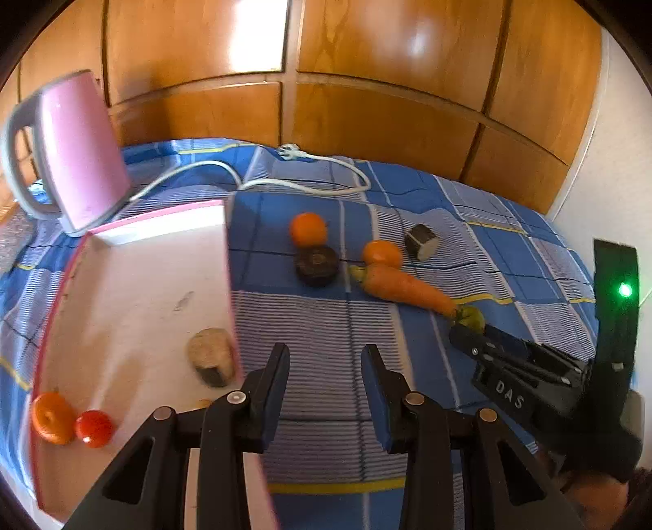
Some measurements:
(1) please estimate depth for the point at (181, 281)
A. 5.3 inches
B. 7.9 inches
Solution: B
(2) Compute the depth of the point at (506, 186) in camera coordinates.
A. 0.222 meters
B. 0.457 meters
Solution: B
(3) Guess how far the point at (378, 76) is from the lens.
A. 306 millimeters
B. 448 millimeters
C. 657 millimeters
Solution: A
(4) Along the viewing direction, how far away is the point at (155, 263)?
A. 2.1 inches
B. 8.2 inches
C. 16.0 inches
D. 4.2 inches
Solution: B
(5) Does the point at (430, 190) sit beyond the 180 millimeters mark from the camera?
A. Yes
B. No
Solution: A
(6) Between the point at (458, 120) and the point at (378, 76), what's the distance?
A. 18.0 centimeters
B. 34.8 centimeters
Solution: A
